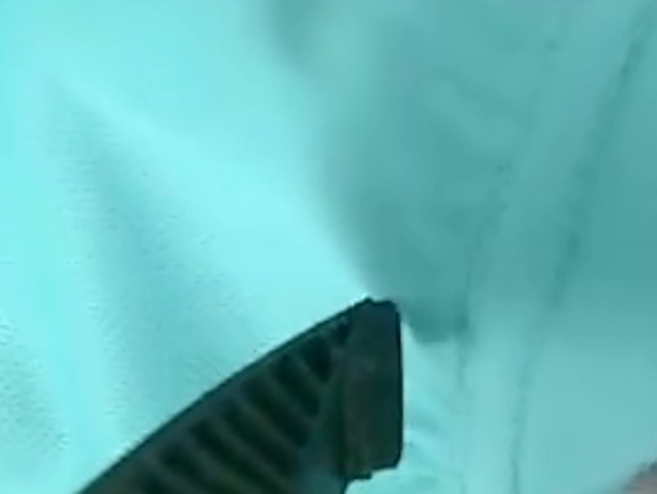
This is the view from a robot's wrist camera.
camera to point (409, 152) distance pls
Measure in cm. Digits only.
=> 12.7
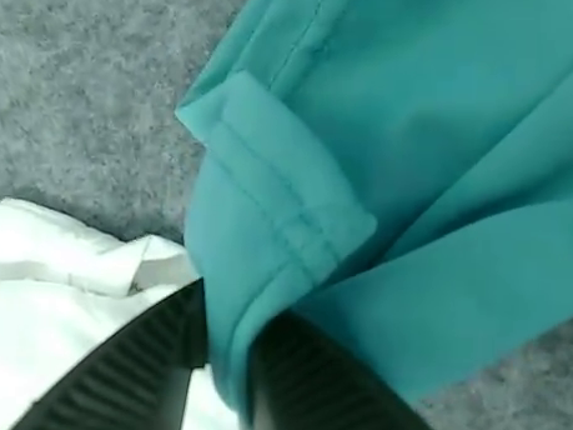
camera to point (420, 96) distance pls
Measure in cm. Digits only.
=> 14.2
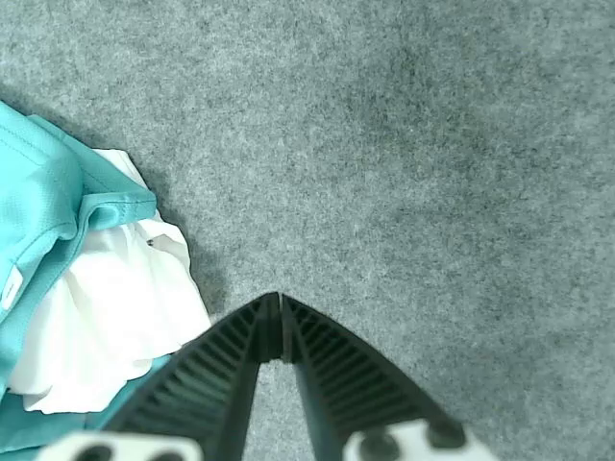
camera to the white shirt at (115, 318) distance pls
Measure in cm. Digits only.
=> 21.1
